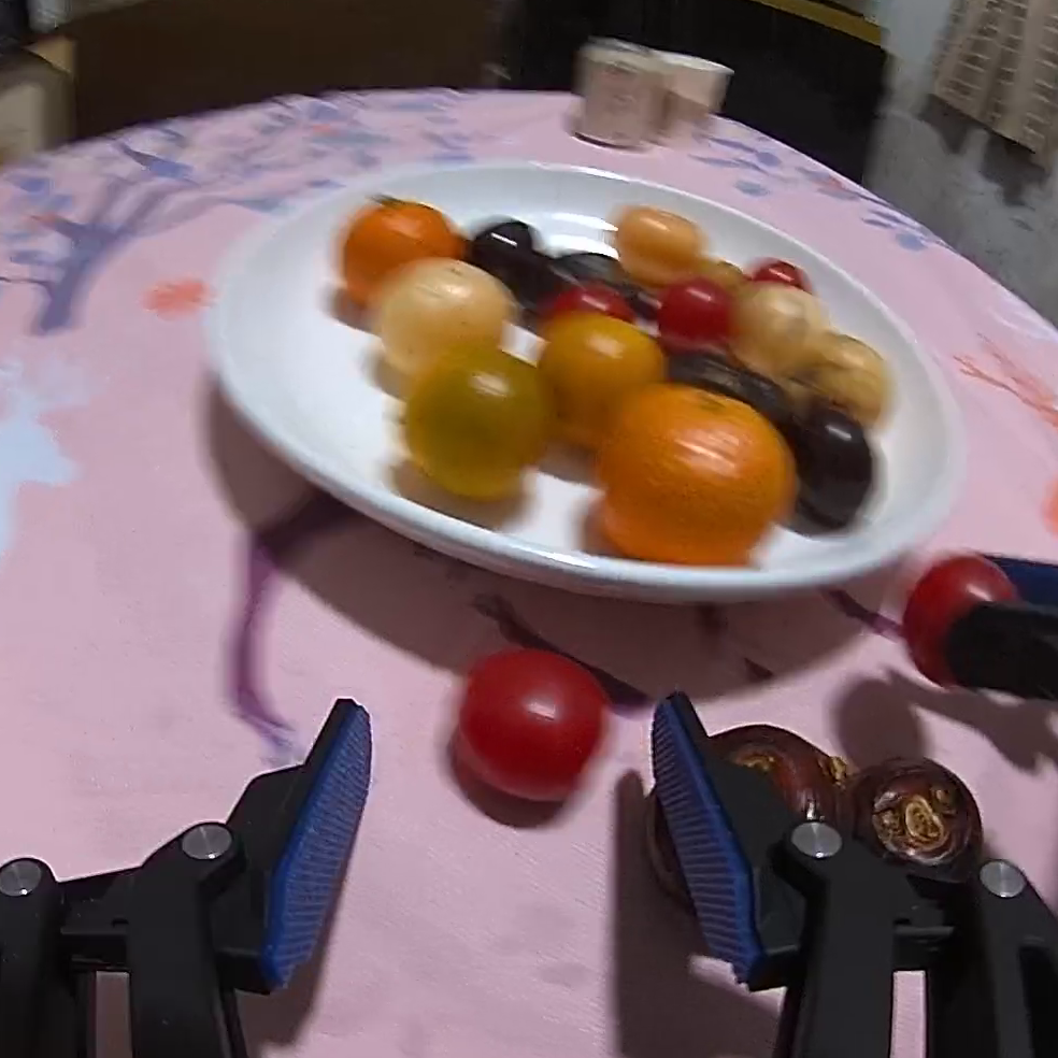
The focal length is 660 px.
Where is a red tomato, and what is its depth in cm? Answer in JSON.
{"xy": [533, 710], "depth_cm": 11.8}
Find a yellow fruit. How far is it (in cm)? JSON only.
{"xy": [600, 360], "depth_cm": 16.6}
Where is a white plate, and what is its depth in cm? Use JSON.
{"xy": [295, 370], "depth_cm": 19.3}
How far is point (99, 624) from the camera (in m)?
0.141
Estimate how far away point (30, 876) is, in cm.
6.2
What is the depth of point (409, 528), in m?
0.132
